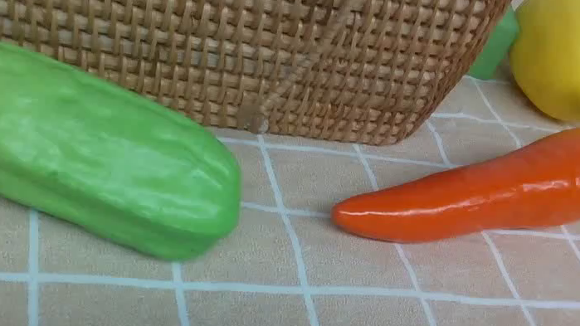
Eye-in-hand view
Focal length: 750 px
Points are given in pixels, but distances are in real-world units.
Q1. Give me the direct distance from pixel column 347, row 31 to pixel column 567, row 46. Roughly is fine. Spell it out.
A1. sixteen centimetres

Q2. whats closer to the camera pixel column 57, row 211 or pixel column 347, row 245
A2. pixel column 57, row 211

Q3. Depth of pixel column 227, row 211 from the viewer? Roughly is fine. Spell it out.
A3. twenty-six centimetres

Q4. Estimate how far from the lens pixel column 347, row 31 is. Roughly is fine. Spell it out.
A4. twenty-nine centimetres

Q5. At what distance from the camera does pixel column 533, row 192 appear? Roughly is fine. Spell it out.
A5. thirty-four centimetres

